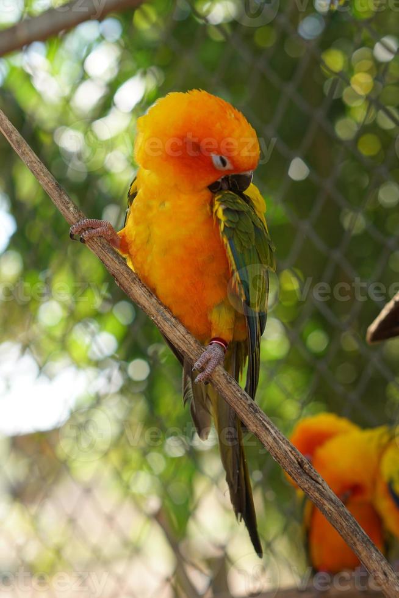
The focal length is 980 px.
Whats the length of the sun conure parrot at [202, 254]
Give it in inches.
approximately 11 inches
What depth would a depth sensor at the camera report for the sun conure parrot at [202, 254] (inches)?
approximately 22 inches
